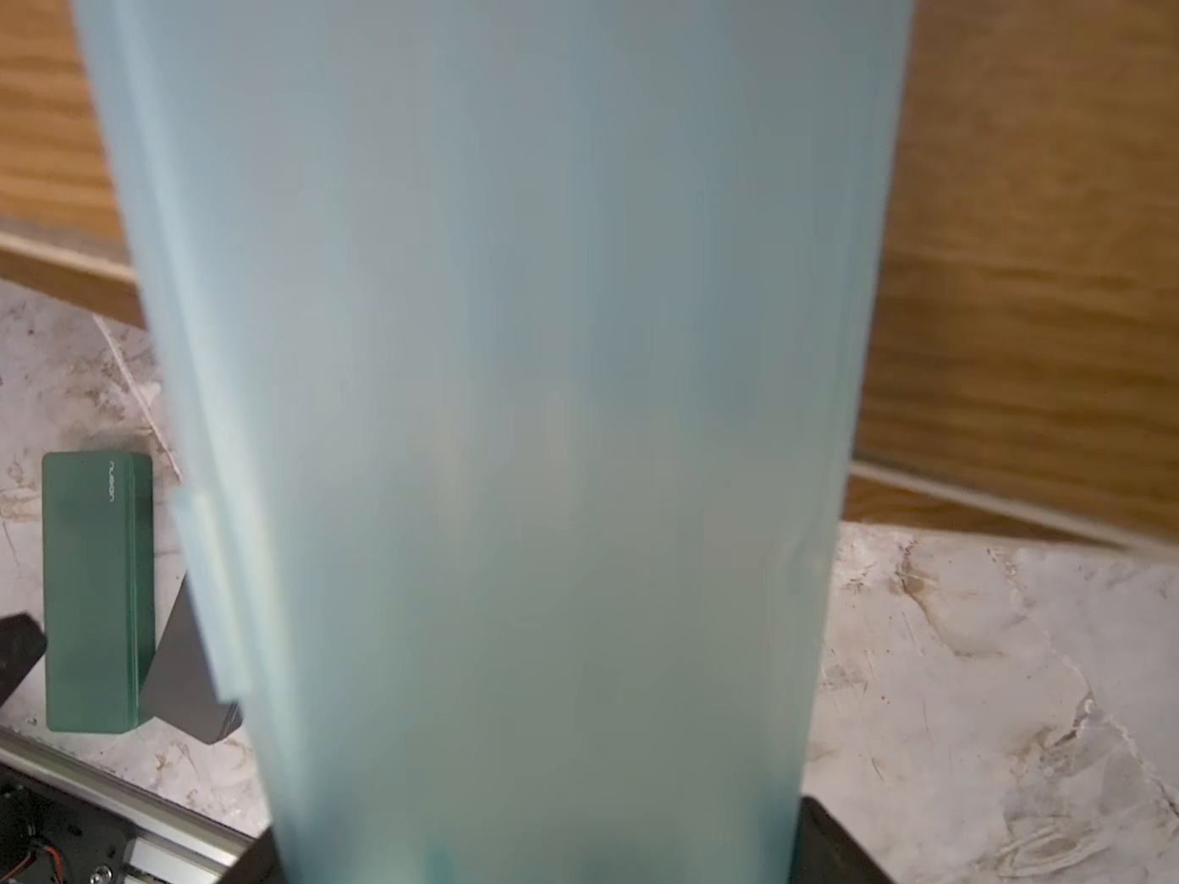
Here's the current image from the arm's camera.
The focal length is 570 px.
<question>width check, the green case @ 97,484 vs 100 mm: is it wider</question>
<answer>nope</answer>
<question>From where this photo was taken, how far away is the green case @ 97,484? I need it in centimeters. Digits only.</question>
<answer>42.0</answer>
